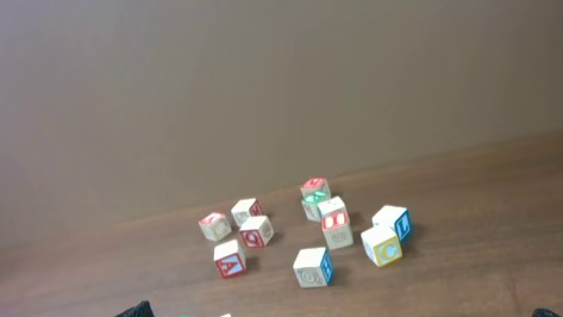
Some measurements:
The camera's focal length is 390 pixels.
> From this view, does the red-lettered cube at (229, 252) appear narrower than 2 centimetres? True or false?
false
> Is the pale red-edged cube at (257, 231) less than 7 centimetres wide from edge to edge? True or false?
true
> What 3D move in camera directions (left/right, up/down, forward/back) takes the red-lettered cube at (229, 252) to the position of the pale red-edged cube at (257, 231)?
2.6 centimetres right, then 1.9 centimetres up, then 4.0 centimetres forward
